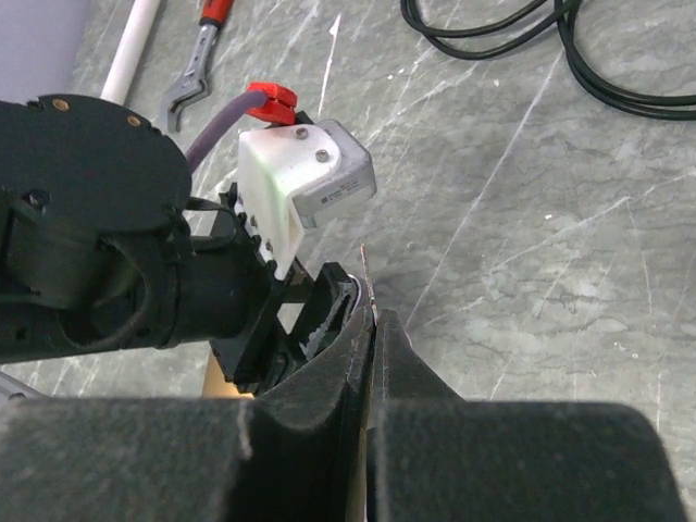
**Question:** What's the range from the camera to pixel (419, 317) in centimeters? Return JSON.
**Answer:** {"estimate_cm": 32.7}

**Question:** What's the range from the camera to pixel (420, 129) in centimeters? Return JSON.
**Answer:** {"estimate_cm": 35.5}

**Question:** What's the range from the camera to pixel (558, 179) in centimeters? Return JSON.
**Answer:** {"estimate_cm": 28.8}

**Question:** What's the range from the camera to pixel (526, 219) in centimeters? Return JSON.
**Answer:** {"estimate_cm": 29.5}

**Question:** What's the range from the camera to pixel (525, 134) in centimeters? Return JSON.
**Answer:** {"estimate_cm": 30.6}

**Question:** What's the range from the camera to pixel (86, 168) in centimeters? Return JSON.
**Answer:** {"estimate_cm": 15.5}

